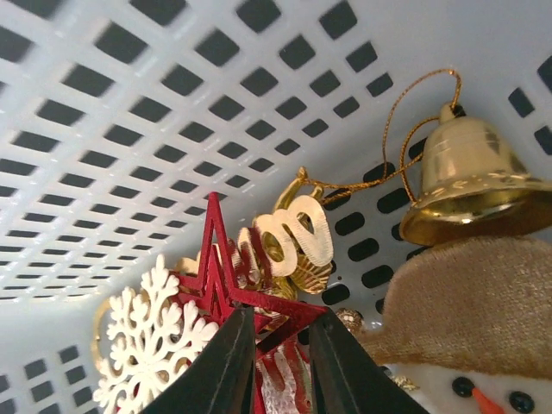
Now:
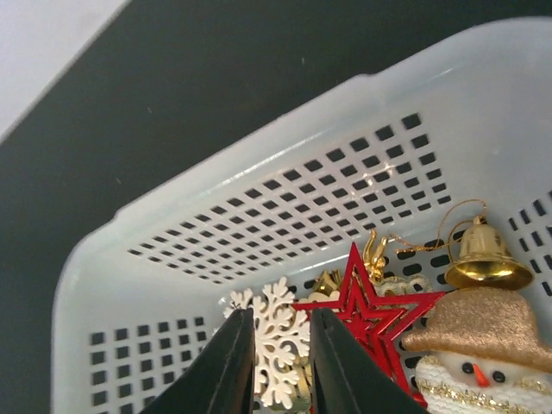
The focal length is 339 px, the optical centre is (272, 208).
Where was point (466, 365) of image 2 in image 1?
[458, 383]
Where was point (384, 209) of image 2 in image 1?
[270, 127]
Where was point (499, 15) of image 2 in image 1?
out of view
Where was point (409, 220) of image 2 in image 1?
[327, 140]
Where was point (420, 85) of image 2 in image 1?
out of view
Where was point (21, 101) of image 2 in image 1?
out of view
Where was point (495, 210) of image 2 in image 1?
[478, 88]
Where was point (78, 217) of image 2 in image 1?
out of view
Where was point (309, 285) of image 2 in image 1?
hidden
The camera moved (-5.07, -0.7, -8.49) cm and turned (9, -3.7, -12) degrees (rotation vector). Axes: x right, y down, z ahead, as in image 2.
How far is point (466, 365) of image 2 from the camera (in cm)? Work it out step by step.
In image 1: (458, 383)
Lens distortion: small
With the camera's turn undone = (458, 383) rotated by (-9, 3.7, 12) degrees = (458, 510)
Parallax in y = 510 - 365 = 145 px
Pixels from centre = 510 - 208 = 302 px
Depth = (focal length * move down - pixels from centre * move ahead) / parallax = (339 * (-0.7) - 302 * (-8.49)) / 145 = (-237.3 - (-2563.98)) / 145 = 2326.68 / 145 = 16.0 cm
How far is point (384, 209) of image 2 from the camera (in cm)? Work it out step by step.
In image 1: (270, 127)
Lens distortion: small
With the camera's turn undone = (270, 127) rotated by (-9, 3.7, 12) degrees = (303, 185)
Parallax in x = 303 - 384 = -81 px
Pixels from centre = 303 - 272 = 31 px
Depth = (focal length * move right - pixels from centre * move ahead) / parallax = (339 * (-5.07) - 31 * (-8.49)) / (-81) = (-1718.73 - (-263.19)) / (-81) = -1455.54 / (-81) = 18.0 cm
